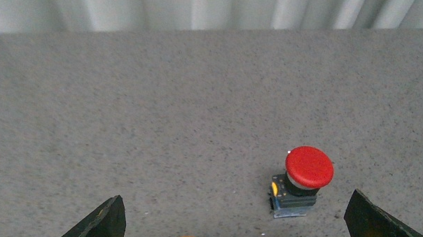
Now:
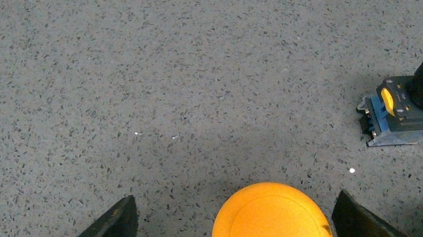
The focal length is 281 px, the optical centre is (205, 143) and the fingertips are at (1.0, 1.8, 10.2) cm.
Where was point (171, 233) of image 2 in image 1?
out of view
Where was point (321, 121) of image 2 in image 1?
[244, 201]
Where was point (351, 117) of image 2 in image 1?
[264, 197]
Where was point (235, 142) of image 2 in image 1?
[187, 216]
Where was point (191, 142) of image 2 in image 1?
[157, 216]
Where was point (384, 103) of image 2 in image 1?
[273, 191]
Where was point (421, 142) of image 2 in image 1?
[308, 214]
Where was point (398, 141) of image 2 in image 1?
[292, 214]
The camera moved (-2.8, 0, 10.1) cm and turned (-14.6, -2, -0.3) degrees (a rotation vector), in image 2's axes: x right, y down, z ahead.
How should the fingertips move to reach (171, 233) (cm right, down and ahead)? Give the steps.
Same point in image 1: out of view, so can't triangulate
Estimated depth ~ 15.7 cm
Right of the camera = (x - centre x) * depth / focal length = (171 - 205) * 15.7 / 281 = -1.9 cm
Down from the camera = (y - centre y) * depth / focal length = (233 - 143) * 15.7 / 281 = 5.0 cm
Offset = (right, down, depth) - fingertips = (-1.9, 5.0, 15.7) - (1.0, 1.8, 10.2) = (-2.9, 3.2, 5.5) cm
Is that point where the fingertips would close? no
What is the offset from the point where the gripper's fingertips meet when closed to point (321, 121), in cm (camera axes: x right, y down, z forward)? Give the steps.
Same point in image 1: (244, 201)
Lens distortion: small
Without the rotation = (244, 201) rotated by (14.6, 2, 0.3) degrees = (253, 129)
Parallax in x = 253 - 321 = -68 px
Pixels from centre = 253 - 205 = 48 px
Depth = (focal length * move right - pixels from centre * move ahead) / parallax = (281 * (-2.8) - 48 * 10.1) / (-68) = (-786.8 - 484.8) / (-68) = -1271.6 / (-68) = 18.7 cm
Right of the camera = (x - centre x) * depth / focal length = (321 - 205) * 18.7 / 281 = 7.7 cm
Down from the camera = (y - centre y) * depth / focal length = (121 - 143) * 18.7 / 281 = -1.5 cm
Offset = (right, down, depth) - fingertips = (7.7, -1.5, 18.7) - (1.0, 1.8, 10.2) = (6.7, -3.3, 8.5) cm
Is that point where the fingertips would close? no
